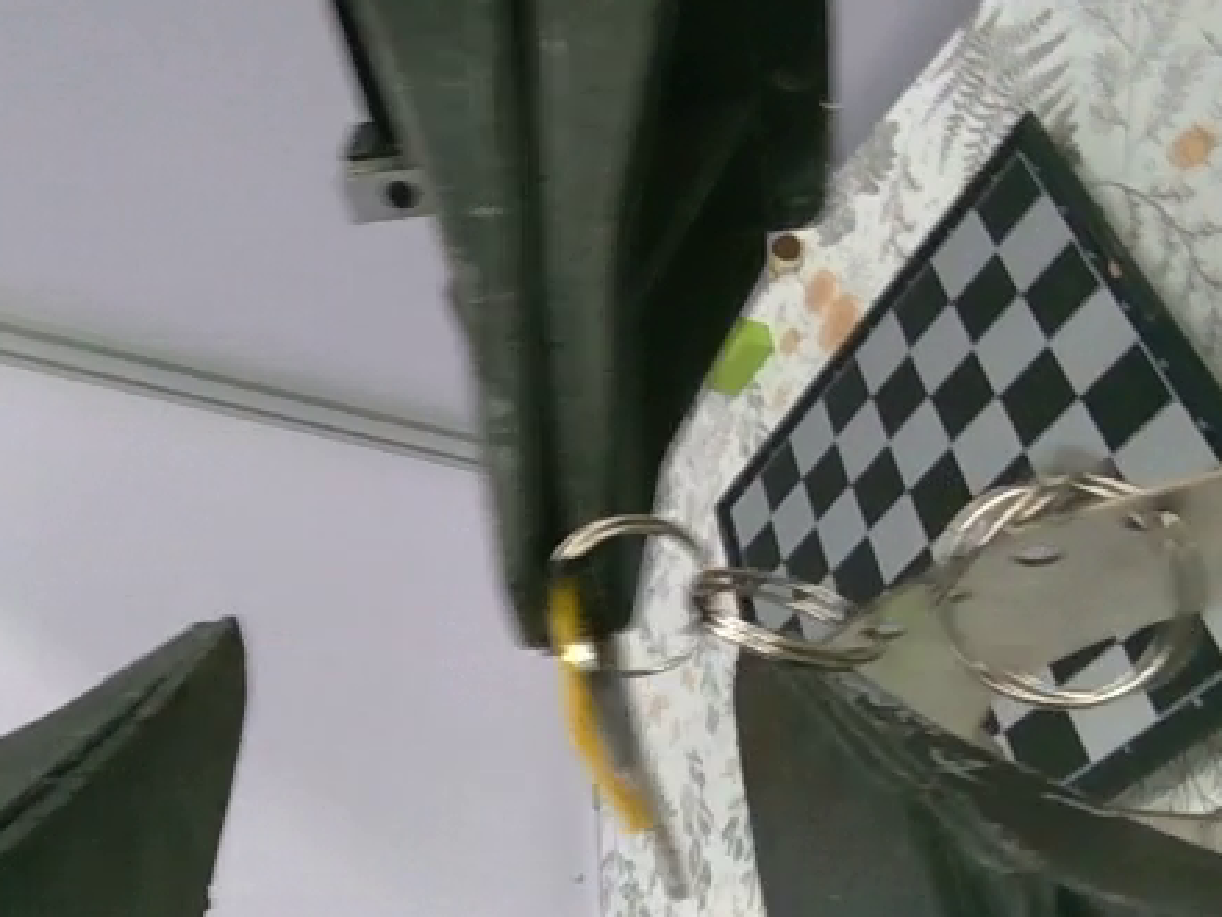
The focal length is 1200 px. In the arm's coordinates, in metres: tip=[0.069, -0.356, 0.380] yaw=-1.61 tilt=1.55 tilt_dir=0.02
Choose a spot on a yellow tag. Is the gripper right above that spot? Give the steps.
Yellow tag: at (573, 634)
Going straight down, the gripper lands: right of the image
Error right in the image ≈ 0.016 m, after correcting for the viewing angle (in raw pixels, the point is left of the landing spot)
Error up in the image ≈ -0.005 m
Image right, in the arm's axes = (cos(yaw), sin(yaw)) = (cos(-1.61), sin(-1.61)) = (-0.039, -0.999)
Image up, in the arm's axes = (-sin(yaw), cos(yaw)) = (0.999, -0.039)
Move = error right · image right + error up · image up = 0.016 · (-0.039, -0.999) + (-0.005) · (0.999, -0.039) = (-0.006, -0.016) m
New position = tip + move = (0.069, -0.356) + (-0.006, -0.016) = (0.063, -0.372) m
Distance to move = √((-0.006)² + (-0.016)²) = 0.017 m
Lined up (within 0.02 m)? 0.017 < 0.02, so yes
